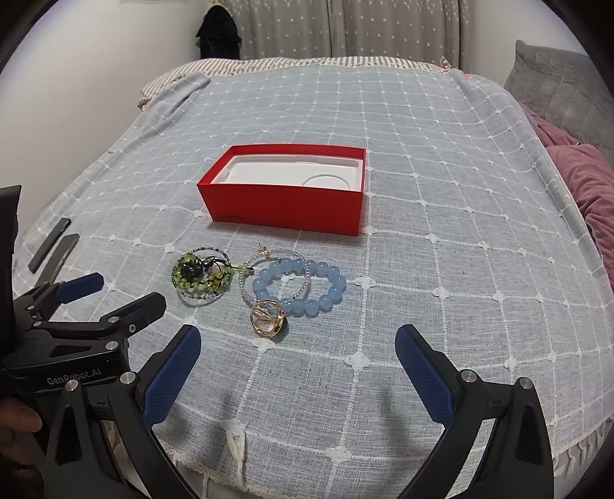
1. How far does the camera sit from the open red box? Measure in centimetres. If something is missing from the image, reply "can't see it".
22.6 cm
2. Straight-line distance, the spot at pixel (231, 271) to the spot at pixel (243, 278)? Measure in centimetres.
1.6 cm
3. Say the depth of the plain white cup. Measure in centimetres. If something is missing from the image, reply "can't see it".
can't see it
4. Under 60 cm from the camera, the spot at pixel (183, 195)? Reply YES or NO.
YES
